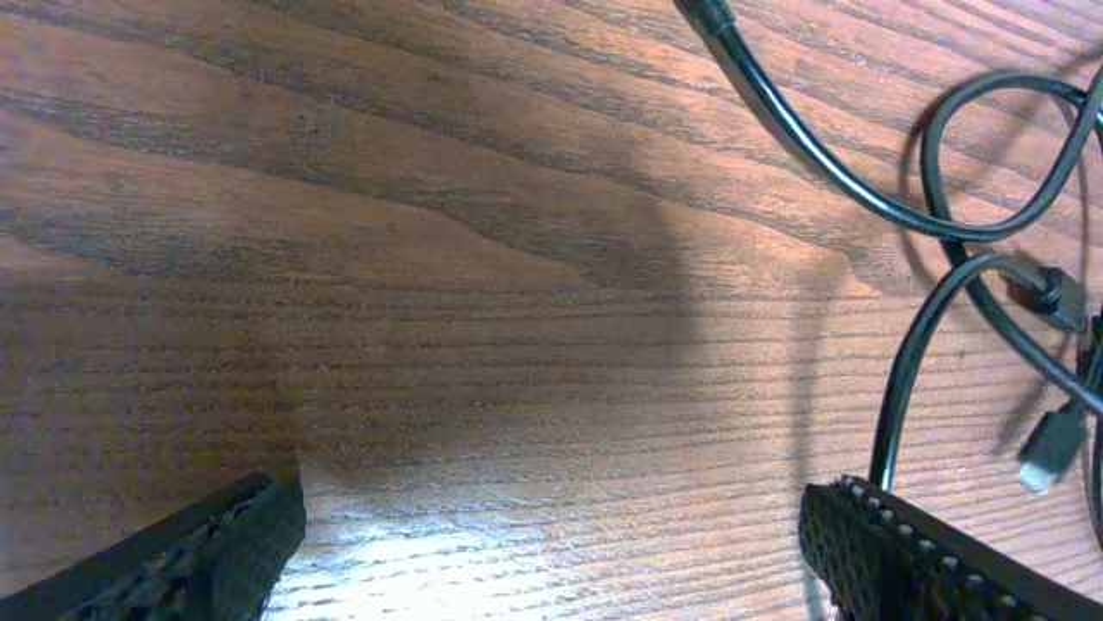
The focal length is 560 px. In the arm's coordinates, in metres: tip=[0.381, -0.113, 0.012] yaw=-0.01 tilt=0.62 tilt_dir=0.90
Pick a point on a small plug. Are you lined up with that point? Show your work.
Small plug: at (1046, 456)
Spot straight below the gripper: (509, 477)
Gap right in the image ≈ 0.180 m
Gap up in the image ≈ -0.010 m (as if seen from straight overhead; perspective puts the point's pixel above the landing spot)
Image right, in the arm's axes = (cos(yaw), sin(yaw)) = (cos(-0.01), sin(-0.01)) = (1.000, -0.010)
Image up, in the arm's axes = (-sin(yaw), cos(yaw)) = (0.010, 1.000)
Move = gap right × image right + gap up × image up = 0.180 × (1.000, -0.010) + (-0.010) × (0.010, 1.000) = (0.180, -0.012) m
Target = tip + move = (0.381, -0.113) + (0.180, -0.012) = (0.561, -0.125) m
Length of the move = √(0.180² + (-0.012)²) = 0.180 m
Lined up (within 0.02 m)? 0.180 ≥ 0.02, so no
